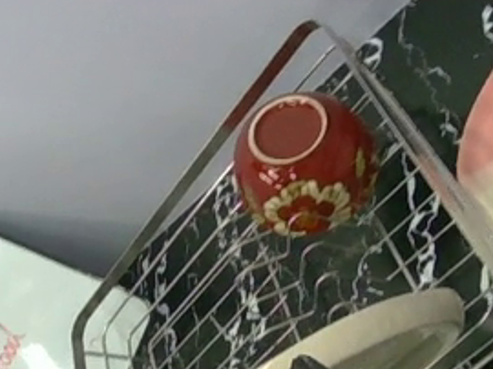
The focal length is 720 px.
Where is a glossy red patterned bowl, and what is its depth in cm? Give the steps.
Pixel: (304, 158)
Edges: (234, 164), (377, 164)
Apparent size = 377 − 234 = 143 px
Real size ≈ 10.7 cm
Distance from the camera = focal length × real size / apparent size = 720 × 10.7 / 143 = 53.9 cm
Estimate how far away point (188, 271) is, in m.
0.810
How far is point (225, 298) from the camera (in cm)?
73.6
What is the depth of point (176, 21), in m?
0.632
